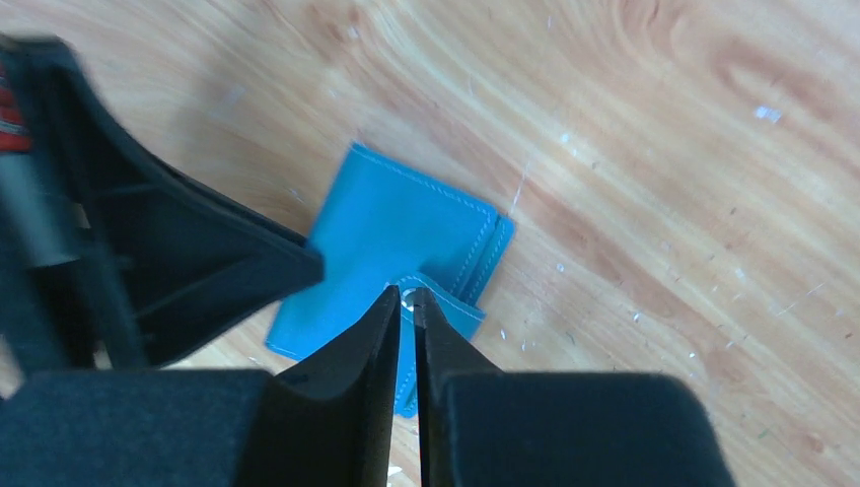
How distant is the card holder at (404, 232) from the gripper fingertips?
48mm.

